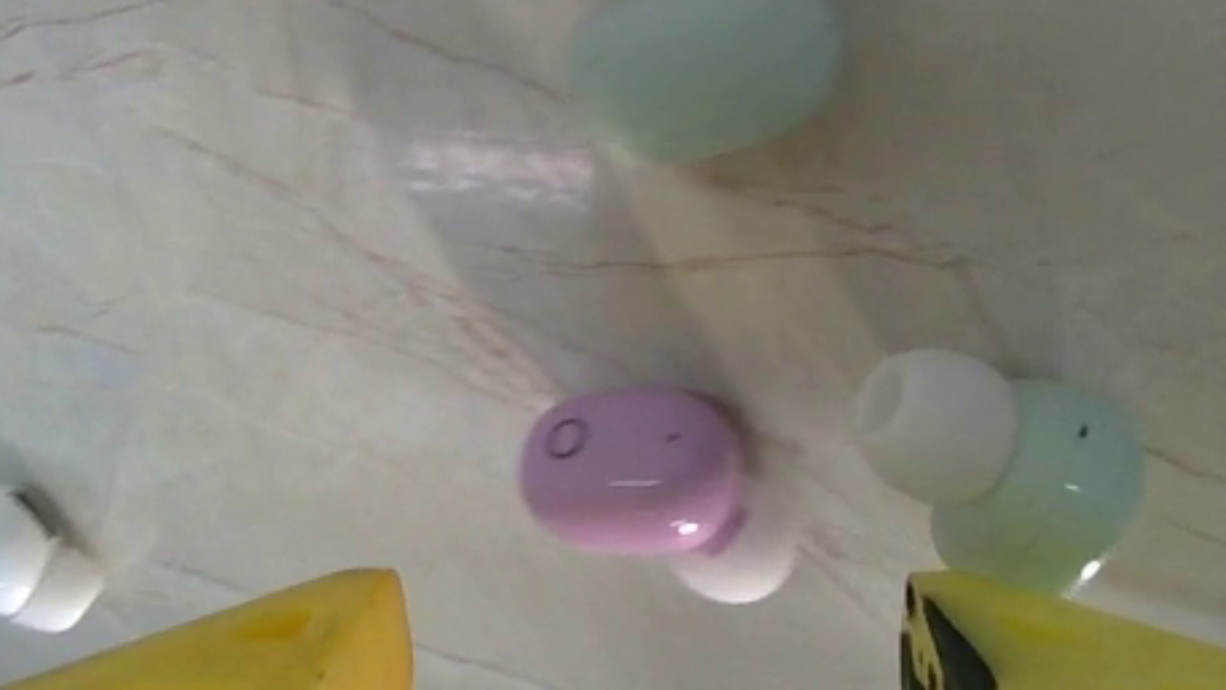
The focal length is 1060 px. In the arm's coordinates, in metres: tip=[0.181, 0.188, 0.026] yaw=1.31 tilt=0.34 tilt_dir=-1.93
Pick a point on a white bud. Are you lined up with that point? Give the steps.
White bud: at (12, 559)
Where the gripper would land: (687, 556)
Gap right in the image ~ -0.098 m
Gap up in the image ~ -0.031 m
Image right, in the arm's axes = (cos(yaw), sin(yaw)) = (cos(1.31), sin(1.31)) = (0.258, 0.966)
Image up, in the arm's axes = (-sin(yaw), cos(yaw)) = (-0.966, 0.258)
Move = gap right * image right + gap up * image up = -0.098 * (0.258, 0.966) + (-0.031) * (-0.966, 0.258) = (0.005, -0.103) m
New position = tip + move = (0.181, 0.188) + (0.005, -0.103) = (0.186, 0.085) m
Length of the move = sqrt(0.005**2 + (-0.103)**2) = 0.103 m
Lined up (within 0.02 m)? 0.103 >= 0.02, so no
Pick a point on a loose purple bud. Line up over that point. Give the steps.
Loose purple bud: at (631, 473)
Where the gripper would land: (687, 556)
Gap right in the image ~ -0.005 m
Gap up in the image ~ 0.009 m
Image right, in the arm's axes = (cos(yaw), sin(yaw)) = (cos(1.31), sin(1.31)) = (0.258, 0.966)
Image up, in the arm's axes = (-sin(yaw), cos(yaw)) = (-0.966, 0.258)
Move = gap right * image right + gap up * image up = -0.005 * (0.258, 0.966) + 0.009 * (-0.966, 0.258) = (-0.010, -0.003) m
New position = tip + move = (0.181, 0.188) + (-0.010, -0.003) = (0.171, 0.185) m
Length of the move = sqrt((-0.010)**2 + (-0.003)**2) = 0.010 m
Already lined up (within 0.02 m)? 0.010 < 0.02, so yes
